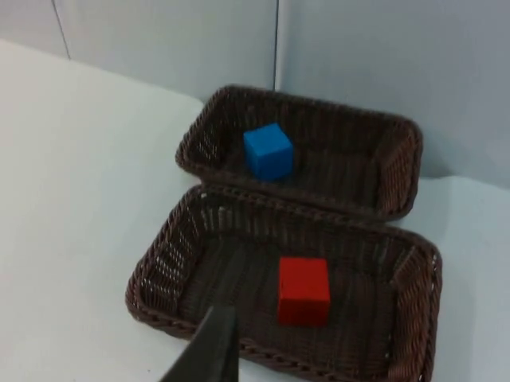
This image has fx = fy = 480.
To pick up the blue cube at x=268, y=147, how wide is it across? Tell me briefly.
Close to 6.2 cm.
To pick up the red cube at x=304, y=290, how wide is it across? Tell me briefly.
Close to 4.9 cm.
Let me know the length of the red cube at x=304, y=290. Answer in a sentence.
I make the red cube at x=304, y=290 about 6.9 cm.
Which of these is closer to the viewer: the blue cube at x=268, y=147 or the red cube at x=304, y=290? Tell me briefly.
Looks like the red cube.
